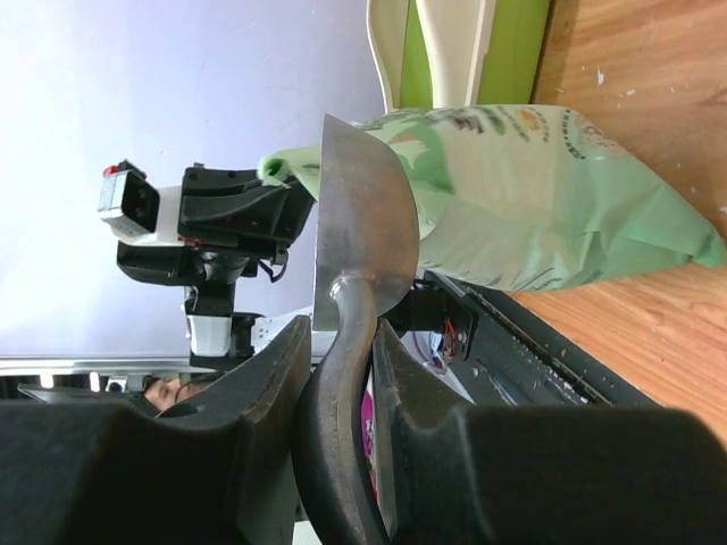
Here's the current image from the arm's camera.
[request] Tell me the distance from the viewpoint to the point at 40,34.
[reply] ~0.727 metres.
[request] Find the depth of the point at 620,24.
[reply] ~0.351 metres.
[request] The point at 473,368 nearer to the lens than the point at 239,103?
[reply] Yes.
